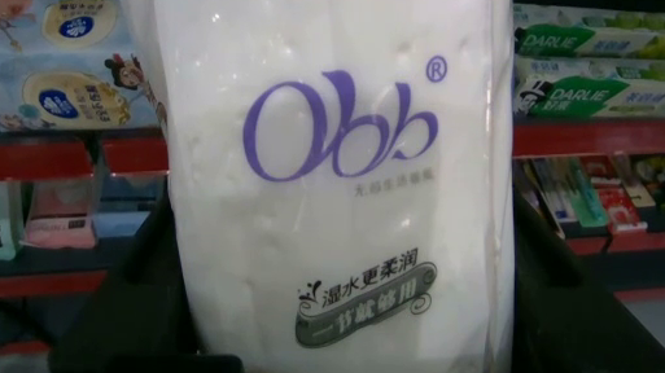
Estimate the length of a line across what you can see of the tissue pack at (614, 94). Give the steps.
Real size ≈ 5.6 cm
Opposite edges: (614, 115), (615, 59)
Apparent size = sqrt((615 - 614)^2 + (115 - 59)^2) = 56 px
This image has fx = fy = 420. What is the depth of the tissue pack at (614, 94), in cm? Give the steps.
Depth = focal length * real size / apparent size = 420 * 5.6 / 56 = 42.0 cm
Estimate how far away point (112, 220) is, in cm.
74.1
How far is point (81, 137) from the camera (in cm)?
38.2
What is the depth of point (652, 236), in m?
0.814
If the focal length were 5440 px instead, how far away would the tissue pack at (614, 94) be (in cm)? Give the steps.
Depth = focal length * real size / apparent size = 5440 * 5.6 / 56 = 544.0 cm
